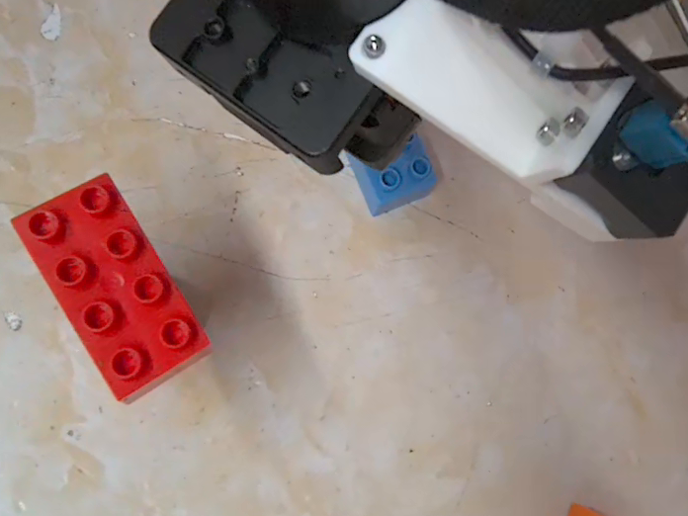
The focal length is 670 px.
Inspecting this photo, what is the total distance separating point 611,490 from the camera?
0.31m

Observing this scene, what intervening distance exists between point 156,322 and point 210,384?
80 mm

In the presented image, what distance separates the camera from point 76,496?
11.24 inches

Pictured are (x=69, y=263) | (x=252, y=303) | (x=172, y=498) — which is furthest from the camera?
(x=252, y=303)

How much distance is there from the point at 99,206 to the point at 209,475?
12.0cm

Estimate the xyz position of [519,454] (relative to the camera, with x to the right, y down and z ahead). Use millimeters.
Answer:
(87, 89, 311)

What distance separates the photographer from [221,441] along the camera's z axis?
297 millimetres

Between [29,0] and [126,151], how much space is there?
7.9 cm

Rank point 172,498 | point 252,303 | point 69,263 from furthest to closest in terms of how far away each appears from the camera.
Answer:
point 252,303, point 172,498, point 69,263

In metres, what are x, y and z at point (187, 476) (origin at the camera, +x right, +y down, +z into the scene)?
(-0.063, 0.086, 0.292)

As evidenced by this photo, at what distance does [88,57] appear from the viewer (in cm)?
33.1

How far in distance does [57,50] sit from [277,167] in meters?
0.11

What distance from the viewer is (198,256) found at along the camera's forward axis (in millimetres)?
315

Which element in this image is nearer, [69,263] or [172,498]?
[69,263]

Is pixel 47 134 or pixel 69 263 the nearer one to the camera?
pixel 69 263

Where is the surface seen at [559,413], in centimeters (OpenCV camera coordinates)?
(11.0, 7.3, 31.9)

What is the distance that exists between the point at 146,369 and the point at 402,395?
5.05 inches

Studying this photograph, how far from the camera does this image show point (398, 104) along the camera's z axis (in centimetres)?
19.9

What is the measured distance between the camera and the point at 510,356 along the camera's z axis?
323 millimetres

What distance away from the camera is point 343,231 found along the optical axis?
1.073 feet

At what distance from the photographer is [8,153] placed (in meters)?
0.32

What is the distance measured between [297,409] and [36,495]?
0.10 metres
